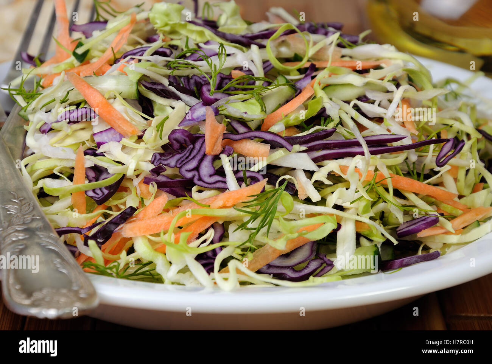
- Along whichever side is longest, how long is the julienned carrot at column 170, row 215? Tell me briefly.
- around 0.049m
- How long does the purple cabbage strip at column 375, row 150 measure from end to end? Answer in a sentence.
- I'd put the purple cabbage strip at column 375, row 150 at 0.052m.
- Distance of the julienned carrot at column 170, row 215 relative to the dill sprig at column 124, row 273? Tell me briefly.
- 0.024m or so.
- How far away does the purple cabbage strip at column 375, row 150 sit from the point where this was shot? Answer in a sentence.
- I'd estimate 0.227m.
